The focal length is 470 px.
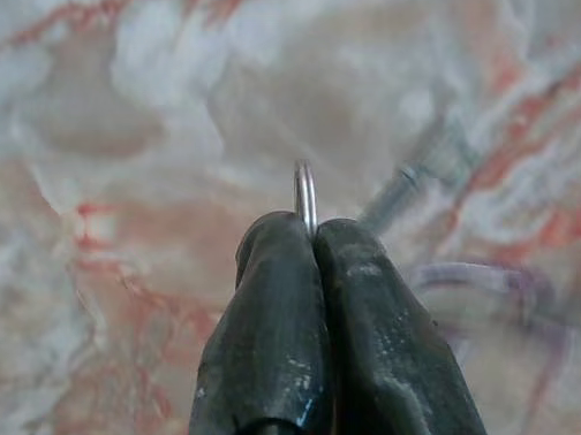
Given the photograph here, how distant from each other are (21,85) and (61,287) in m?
0.134

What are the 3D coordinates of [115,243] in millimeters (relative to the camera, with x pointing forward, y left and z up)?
(300, 115, -17)

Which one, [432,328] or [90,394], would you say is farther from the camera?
[90,394]

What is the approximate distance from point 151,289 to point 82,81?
5.89 inches

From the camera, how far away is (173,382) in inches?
15.08

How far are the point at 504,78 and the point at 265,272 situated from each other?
0.327 m

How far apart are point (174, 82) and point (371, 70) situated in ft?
0.407

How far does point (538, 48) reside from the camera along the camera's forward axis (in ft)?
1.089

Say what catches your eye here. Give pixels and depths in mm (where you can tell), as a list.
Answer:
- metal key ring (307, 198)
- marble board (85, 94): 249 mm

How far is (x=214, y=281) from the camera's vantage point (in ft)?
1.122

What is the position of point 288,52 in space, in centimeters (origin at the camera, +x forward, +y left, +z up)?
(27.4, 0.1, 9.7)

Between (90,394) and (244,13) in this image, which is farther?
(90,394)

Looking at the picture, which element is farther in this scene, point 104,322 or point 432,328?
point 104,322

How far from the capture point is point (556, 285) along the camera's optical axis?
0.493 metres

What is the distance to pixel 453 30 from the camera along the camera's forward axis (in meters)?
0.303

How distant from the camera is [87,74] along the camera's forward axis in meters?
0.244

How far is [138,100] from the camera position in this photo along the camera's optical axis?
0.852 ft

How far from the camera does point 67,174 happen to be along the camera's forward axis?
268 mm
